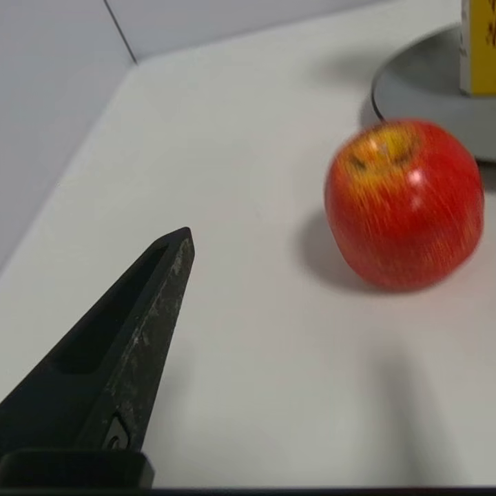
From the lens, the apple is about 18.8 centimeters away.
Side to side, the width of the apple is about 7.2 centimeters.
